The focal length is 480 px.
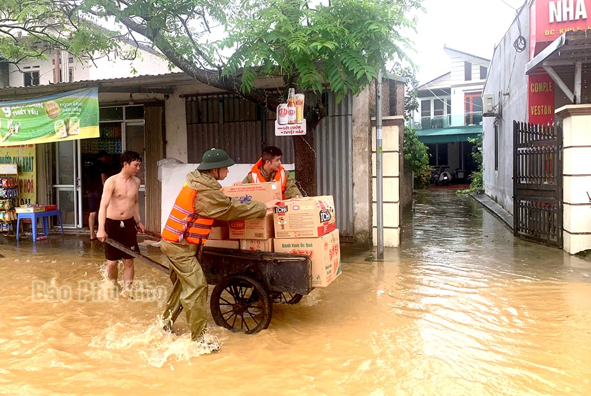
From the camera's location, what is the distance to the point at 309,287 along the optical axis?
14.1 ft

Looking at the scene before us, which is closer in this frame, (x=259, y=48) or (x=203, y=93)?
(x=259, y=48)

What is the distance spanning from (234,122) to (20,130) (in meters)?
3.93

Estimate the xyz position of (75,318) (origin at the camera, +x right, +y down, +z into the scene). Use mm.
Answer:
(-2328, 1275, 5039)

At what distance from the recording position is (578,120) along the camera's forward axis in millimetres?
7375

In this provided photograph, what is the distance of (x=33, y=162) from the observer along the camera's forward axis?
10828 millimetres

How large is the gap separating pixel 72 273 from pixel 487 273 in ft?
19.8

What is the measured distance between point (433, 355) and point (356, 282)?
2404 mm

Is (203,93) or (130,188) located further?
(203,93)

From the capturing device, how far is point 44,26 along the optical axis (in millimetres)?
10789

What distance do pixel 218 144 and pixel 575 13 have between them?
27.8ft

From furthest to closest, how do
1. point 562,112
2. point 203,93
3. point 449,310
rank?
point 203,93 > point 562,112 > point 449,310

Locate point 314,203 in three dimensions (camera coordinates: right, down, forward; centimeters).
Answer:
(18, 5, 440)

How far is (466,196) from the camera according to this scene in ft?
68.2

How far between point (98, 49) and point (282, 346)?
21.6 feet

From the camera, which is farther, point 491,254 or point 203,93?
point 203,93

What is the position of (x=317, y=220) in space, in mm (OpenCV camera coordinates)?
(203, 206, 4363)

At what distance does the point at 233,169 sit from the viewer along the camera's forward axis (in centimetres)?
868

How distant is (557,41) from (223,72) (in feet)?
18.9

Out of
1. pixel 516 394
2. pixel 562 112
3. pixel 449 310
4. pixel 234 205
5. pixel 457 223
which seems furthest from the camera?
pixel 457 223

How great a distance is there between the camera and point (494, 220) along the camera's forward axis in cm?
1230

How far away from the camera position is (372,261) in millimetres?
7465

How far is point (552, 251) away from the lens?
798cm
